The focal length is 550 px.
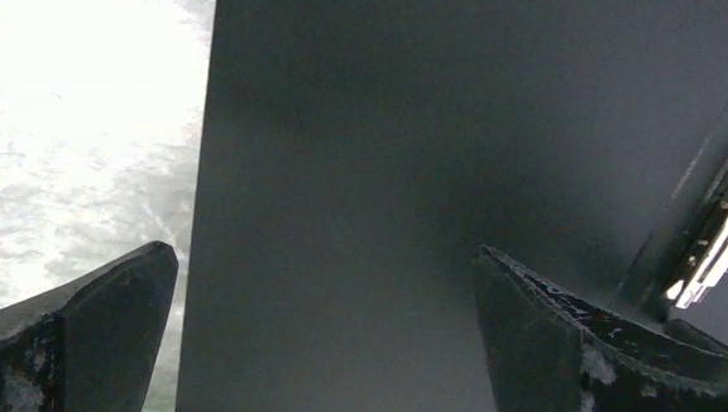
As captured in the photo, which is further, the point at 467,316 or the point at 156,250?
the point at 467,316

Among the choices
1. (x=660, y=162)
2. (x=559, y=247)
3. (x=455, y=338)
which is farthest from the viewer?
(x=455, y=338)

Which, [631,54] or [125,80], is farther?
[631,54]

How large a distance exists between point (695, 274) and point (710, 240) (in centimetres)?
2.1

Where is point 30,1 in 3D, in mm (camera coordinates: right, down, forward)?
(-126, -77, 197)

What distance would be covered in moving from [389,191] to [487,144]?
0.165ft

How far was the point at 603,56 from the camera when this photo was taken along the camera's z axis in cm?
23.9

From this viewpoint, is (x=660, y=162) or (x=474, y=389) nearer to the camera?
(x=660, y=162)

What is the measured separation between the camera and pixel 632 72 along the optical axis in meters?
0.245

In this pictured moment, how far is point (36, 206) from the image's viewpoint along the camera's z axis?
9.55 inches

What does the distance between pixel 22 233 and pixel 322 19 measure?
0.172 meters

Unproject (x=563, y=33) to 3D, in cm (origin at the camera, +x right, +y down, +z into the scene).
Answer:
(8.4, -7.3, 23.1)

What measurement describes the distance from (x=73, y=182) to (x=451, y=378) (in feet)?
0.787

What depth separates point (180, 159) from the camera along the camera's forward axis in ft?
0.786

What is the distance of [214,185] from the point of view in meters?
0.248

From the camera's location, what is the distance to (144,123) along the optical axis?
22.8 cm

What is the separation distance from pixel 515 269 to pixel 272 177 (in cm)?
15.2

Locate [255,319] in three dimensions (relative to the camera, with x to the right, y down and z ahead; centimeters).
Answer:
(-5.9, 6.1, 29.5)

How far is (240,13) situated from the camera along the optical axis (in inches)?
8.27

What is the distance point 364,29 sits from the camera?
0.220 meters

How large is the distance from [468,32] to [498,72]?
0.93 inches

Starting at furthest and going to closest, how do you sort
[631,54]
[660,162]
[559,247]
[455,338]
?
[455,338], [559,247], [660,162], [631,54]

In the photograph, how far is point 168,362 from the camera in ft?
1.000
